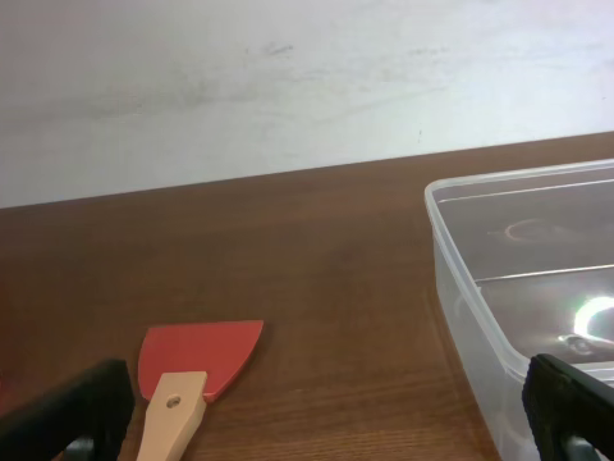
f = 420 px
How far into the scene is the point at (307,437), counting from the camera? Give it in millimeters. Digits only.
263

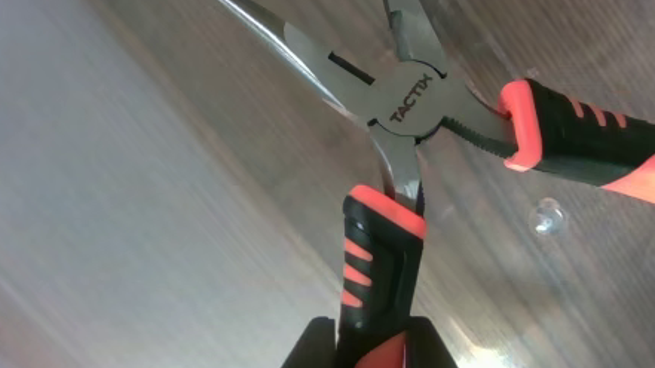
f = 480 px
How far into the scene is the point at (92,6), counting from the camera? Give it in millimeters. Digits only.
173

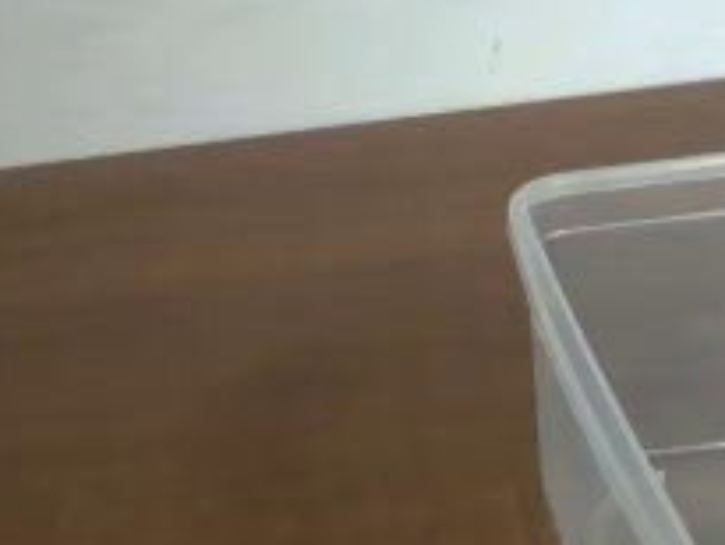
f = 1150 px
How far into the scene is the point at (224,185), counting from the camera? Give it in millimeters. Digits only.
571

